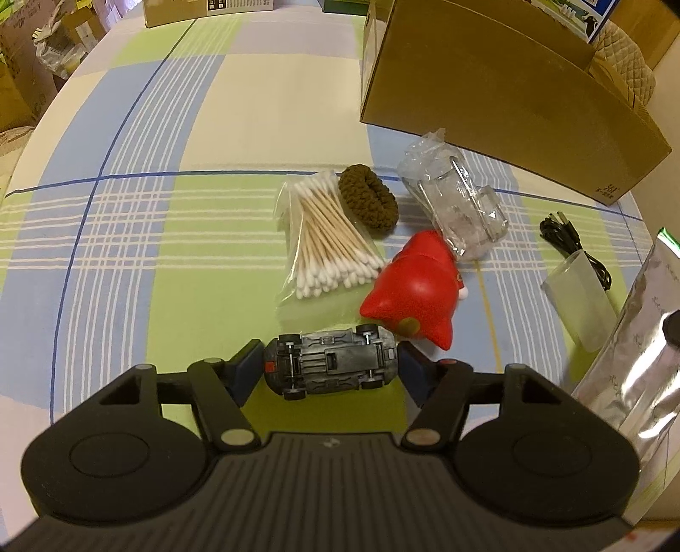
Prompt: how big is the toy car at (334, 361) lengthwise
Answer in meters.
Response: 0.059

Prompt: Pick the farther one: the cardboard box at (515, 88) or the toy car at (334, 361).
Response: cardboard box

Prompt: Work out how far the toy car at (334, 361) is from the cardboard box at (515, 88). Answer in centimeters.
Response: 23.0

